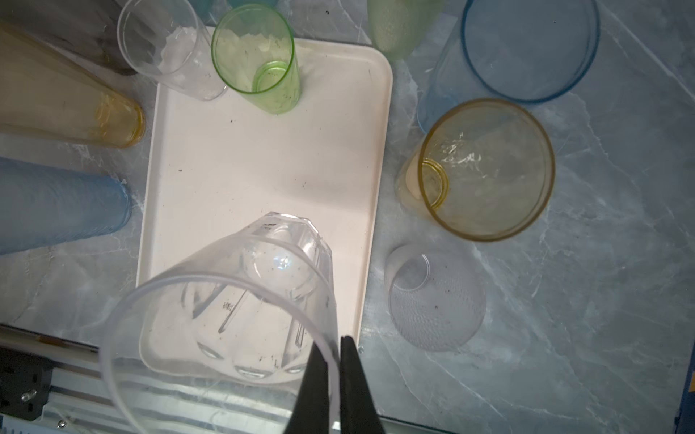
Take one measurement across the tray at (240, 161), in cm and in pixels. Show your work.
Real size ≈ 27.3 cm
Opposite edges: (149, 165), (377, 195)
Size in pixels = sqrt((377 - 149)^2 + (195 - 165)^2) = 230 px
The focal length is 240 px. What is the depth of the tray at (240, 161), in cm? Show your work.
Distance from the camera = focal length * real size / size in pixels = 240 * 27.3 / 230 = 28.5 cm
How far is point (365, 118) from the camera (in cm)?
28.8
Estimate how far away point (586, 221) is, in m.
0.284
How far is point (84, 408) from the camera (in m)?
0.307
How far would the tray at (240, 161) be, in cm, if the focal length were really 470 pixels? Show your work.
Distance from the camera = focal length * real size / size in pixels = 470 * 27.3 / 230 = 55.8 cm
